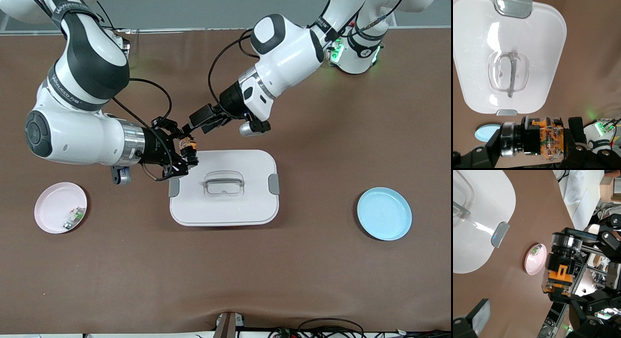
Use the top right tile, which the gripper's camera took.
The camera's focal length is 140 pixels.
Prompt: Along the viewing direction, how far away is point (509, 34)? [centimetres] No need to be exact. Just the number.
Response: 27

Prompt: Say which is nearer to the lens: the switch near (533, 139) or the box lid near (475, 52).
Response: switch

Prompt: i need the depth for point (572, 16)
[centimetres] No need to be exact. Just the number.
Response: 41

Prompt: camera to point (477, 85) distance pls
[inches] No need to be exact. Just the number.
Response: 14

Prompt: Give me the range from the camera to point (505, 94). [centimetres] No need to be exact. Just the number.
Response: 38

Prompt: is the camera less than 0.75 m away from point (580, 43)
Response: yep

